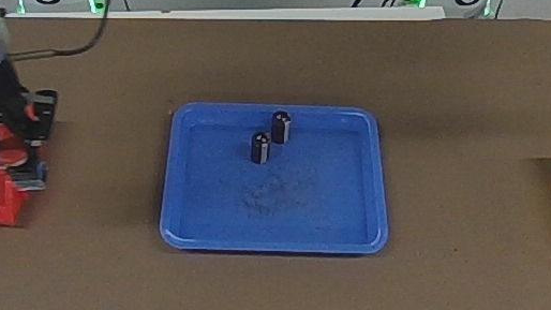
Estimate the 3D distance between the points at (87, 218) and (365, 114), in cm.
47.3
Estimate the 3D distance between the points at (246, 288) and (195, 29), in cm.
52.0
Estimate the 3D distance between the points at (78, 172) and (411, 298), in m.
0.541
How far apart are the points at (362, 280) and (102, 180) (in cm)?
42.8
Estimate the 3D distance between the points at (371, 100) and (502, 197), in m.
0.268
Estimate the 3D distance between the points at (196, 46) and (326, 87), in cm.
25.0
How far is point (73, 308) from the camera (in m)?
0.912
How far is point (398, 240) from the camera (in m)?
0.981
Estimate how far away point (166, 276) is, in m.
0.944
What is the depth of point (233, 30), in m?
1.225
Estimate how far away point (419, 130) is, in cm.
110.2
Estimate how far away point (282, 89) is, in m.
1.145
